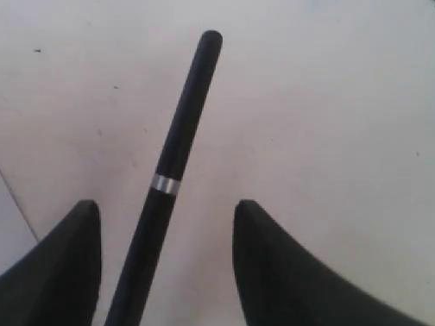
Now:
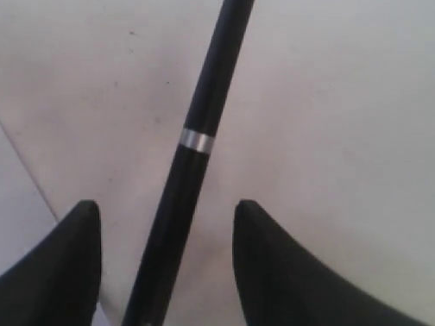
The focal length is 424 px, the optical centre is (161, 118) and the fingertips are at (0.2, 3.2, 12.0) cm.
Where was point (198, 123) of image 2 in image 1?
[167, 169]
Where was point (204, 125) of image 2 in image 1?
[172, 171]
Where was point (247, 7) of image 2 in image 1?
[208, 75]
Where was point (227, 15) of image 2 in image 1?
[192, 83]
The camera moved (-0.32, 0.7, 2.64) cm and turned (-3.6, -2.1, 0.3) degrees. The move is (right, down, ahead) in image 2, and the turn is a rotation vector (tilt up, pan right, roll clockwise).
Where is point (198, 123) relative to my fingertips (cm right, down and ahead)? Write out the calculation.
Match in image 1: (167, 169)
Lens distortion: small
Corrected for the turn = (167, 169) rotated by (3.6, 2.1, -0.3) degrees = (183, 142)
Disparity in y = 142 − 123 = 19 px
Pixels from centre = 142 − 118 = 24 px
Depth = (focal length × move down − pixels from centre × move ahead) ÷ disparity = (424 × 0.7 − 24 × 2.64) ÷ 19 = (296.8 − 63.36) ÷ 19 = 233.44 ÷ 19 = 12.3 cm
Right of the camera = (x − centre x) × depth ÷ focal length = (198 − 161) × 12.3 ÷ 424 = 1.1 cm
Down from the camera = (y − centre y) × depth ÷ focal length = (123 − 118) × 12.3 ÷ 424 = 0.1 cm
From the fingertips = (right, down, depth) − fingertips = (1.1, 0.1, 12.3) − (0.2, 3.2, 12.0) = (0.9, -3.1, 0.3) cm
If I closed now, would that point be between the fingertips? no
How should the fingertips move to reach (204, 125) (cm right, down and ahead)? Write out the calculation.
Match in image 1: (172, 171)
Lens distortion: small
Corrected for the turn = (172, 171) rotated by (3.6, 2.1, -0.3) degrees = (188, 144)
Disparity in y = 144 − 125 = 19 px
Pixels from centre = 144 − 118 = 26 px
Depth = (focal length × move down − pixels from centre × move ahead) ÷ disparity = (424 × 0.7 − 26 × 2.64) ÷ 19 = (296.8 − 68.64) ÷ 19 = 228.16 ÷ 19 = 12.0 cm
Right of the camera = (x − centre x) × depth ÷ focal length = (204 − 161) × 12.0 ÷ 424 = 1.2 cm
Down from the camera = (y − centre y) × depth ÷ focal length = (125 − 118) × 12.0 ÷ 424 = 0.2 cm
From the fingertips = (right, down, depth) − fingertips = (1.2, 0.2, 12.0) − (0.2, 3.2, 12.0) = (1.0, -3.0, 0.0) cm
If I closed now, would that point be between the fingertips? no
